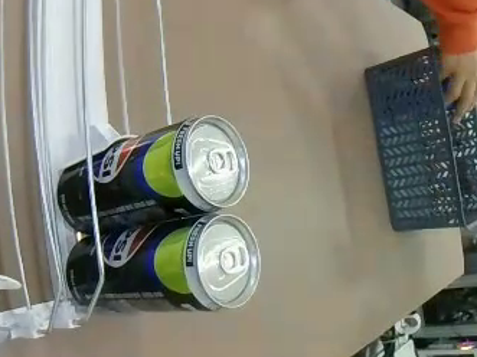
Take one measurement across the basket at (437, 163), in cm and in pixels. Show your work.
Physical size ~ 27.8 cm
Edges: (416, 52), (447, 226)
Apparent size = sqrt((447 - 416)**2 + (226 - 52)**2) = 177 px
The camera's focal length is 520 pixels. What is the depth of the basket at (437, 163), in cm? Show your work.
Depth = focal length * physical size / apparent size = 520 * 27.8 / 177 = 81.7 cm
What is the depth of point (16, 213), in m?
0.329
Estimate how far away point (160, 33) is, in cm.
46.1
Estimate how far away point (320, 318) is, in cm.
64.3
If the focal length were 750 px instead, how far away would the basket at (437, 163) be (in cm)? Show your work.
Depth = focal length * physical size / apparent size = 750 * 27.8 / 177 = 117.8 cm
